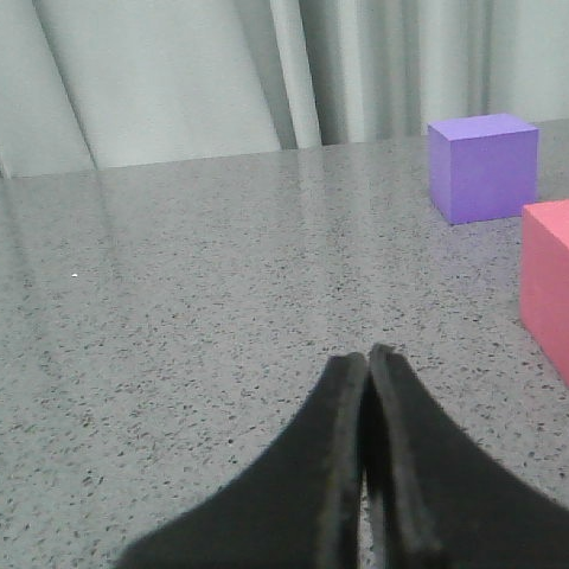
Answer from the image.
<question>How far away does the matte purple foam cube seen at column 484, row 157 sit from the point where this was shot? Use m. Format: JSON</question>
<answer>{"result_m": 0.383}</answer>
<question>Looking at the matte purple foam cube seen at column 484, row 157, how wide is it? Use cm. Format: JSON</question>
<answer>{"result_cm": 7.6}</answer>
